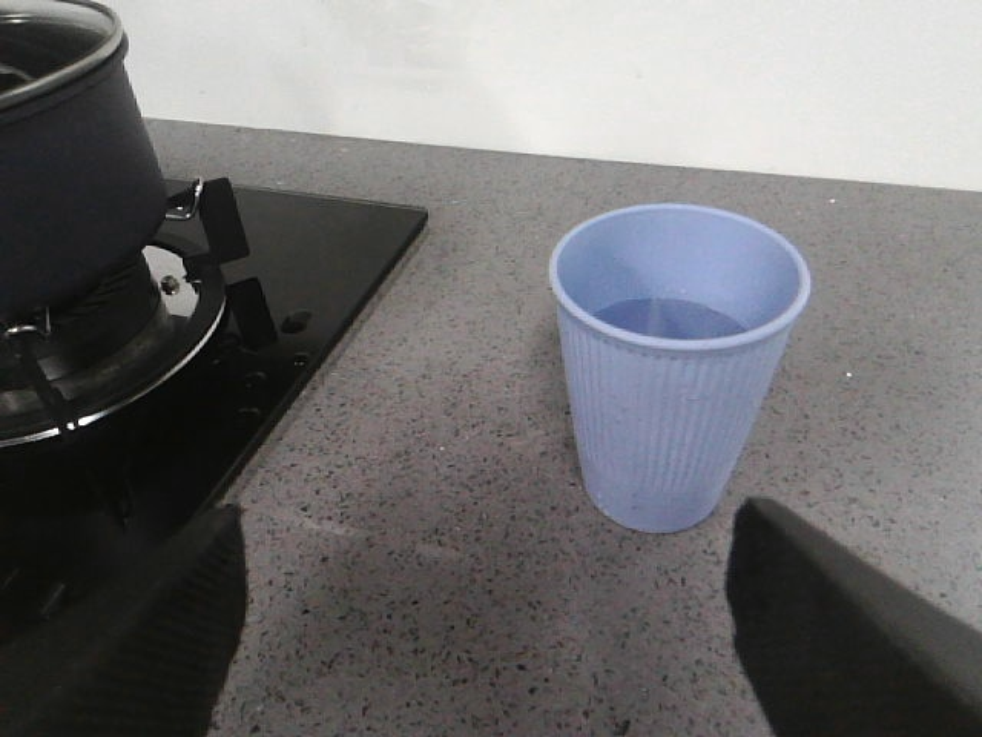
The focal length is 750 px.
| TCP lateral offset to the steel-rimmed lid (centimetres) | left by 21 |
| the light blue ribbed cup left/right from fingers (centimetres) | right by 5 |
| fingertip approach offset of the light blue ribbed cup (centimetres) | 11 |
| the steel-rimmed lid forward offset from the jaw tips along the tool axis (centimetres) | 29 |
